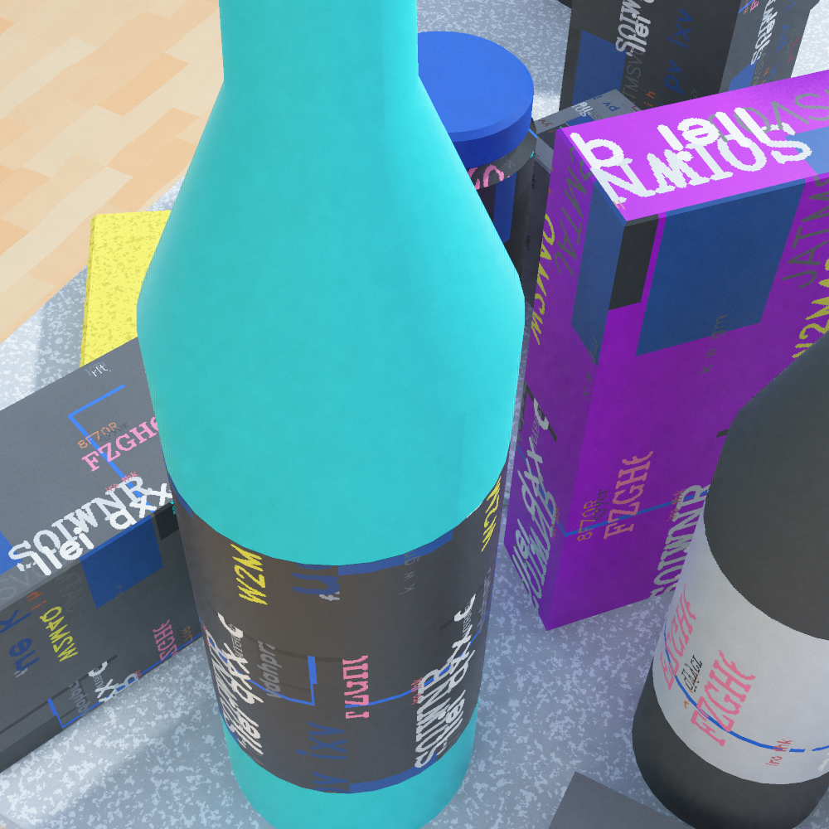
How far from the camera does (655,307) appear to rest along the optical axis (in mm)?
304

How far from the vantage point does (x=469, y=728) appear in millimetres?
355

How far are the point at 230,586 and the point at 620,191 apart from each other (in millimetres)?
123

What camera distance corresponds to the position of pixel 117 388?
37.9cm

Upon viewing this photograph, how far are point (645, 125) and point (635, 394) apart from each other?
70 mm

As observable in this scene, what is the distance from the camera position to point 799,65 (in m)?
0.62

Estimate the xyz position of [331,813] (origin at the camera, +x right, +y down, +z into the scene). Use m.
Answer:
(-0.023, 0.109, 0.346)

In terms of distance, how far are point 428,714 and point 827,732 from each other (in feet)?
0.33

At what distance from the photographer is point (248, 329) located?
0.21 m

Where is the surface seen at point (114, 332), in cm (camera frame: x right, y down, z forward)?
(-10.9, -3.0, 46.0)

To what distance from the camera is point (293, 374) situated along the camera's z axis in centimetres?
21.7

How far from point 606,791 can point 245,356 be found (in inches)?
7.89

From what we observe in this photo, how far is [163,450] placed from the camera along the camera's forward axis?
10.21 inches

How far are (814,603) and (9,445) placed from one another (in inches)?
8.88

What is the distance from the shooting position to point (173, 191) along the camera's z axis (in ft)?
1.81

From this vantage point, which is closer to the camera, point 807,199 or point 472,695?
point 807,199

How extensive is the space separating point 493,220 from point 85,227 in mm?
1249

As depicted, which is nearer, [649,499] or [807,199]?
[807,199]

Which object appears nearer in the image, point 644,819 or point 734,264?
point 734,264

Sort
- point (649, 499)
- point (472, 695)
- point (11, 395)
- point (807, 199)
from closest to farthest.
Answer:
1. point (807, 199)
2. point (472, 695)
3. point (649, 499)
4. point (11, 395)

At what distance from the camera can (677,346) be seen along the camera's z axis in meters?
0.32

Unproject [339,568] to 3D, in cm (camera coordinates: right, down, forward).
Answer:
(-1.5, 3.1, 25.1)

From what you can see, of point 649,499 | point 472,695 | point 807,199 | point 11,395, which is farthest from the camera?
point 11,395
